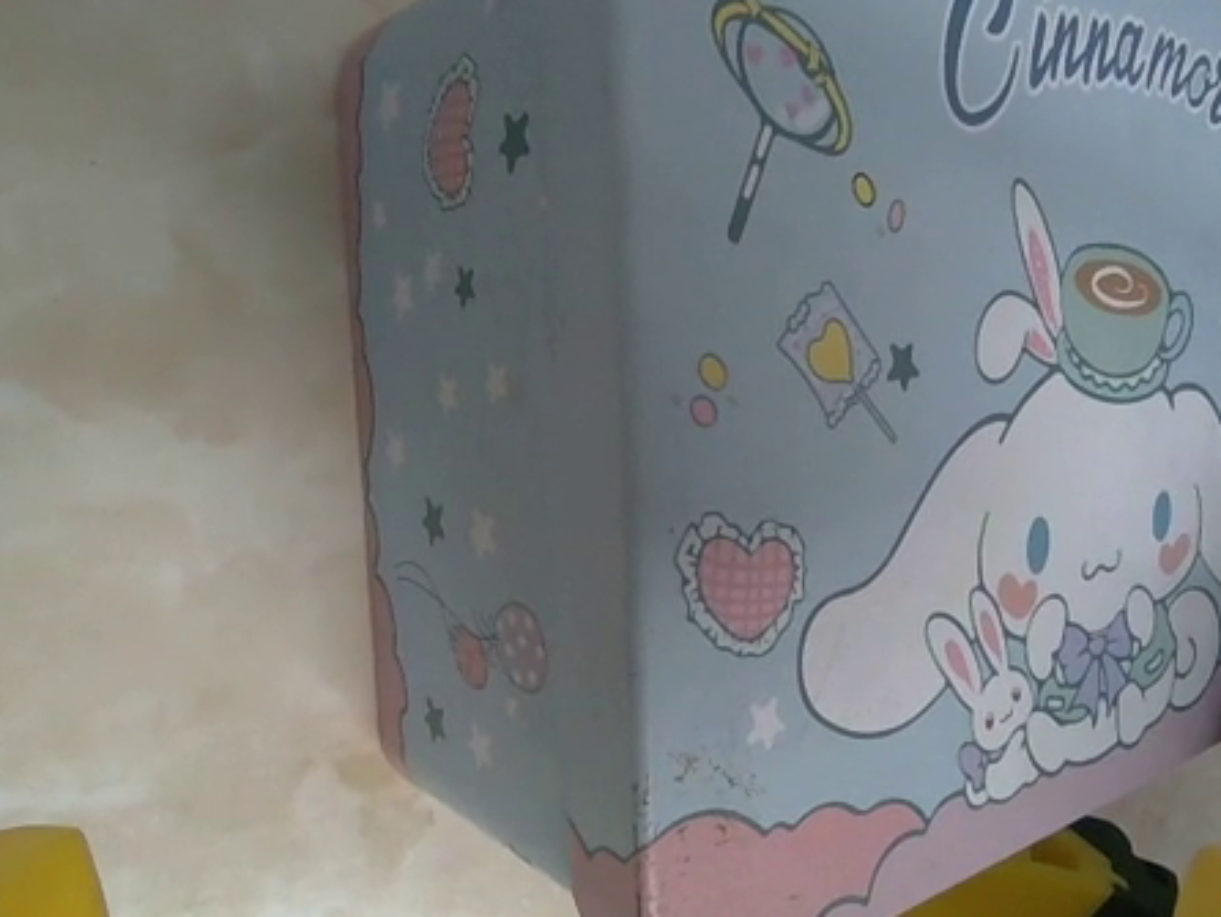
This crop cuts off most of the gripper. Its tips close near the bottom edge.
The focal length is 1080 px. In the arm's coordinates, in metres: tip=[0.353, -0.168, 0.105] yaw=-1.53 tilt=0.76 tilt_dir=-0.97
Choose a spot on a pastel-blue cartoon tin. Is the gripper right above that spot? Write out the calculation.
Pastel-blue cartoon tin: pixel (869, 381)
Where the gripper would land: (263, 685)
Gap right in the picture ≈ 0.047 m
Gap up in the picture ≈ 0.045 m
Picture right, in the arm's axes = (cos(yaw), sin(yaw)) = (cos(-1.53), sin(-1.53)) = (0.041, -0.999)
Picture up, in the arm's axes = (-sin(yaw), cos(yaw)) = (0.999, 0.041)
Move = gap right * picture right + gap up * picture up = 0.047 * (0.041, -0.999) + 0.045 * (0.999, 0.041) = (0.047, -0.045) m
Goal = tip + move = (0.353, -0.168) + (0.047, -0.045) = (0.400, -0.213) m
Length of the move = sqrt(0.047^2 + (-0.045)^2) = 0.065 m
Lined up (within 0.02 m)? 0.065 >= 0.02, so no
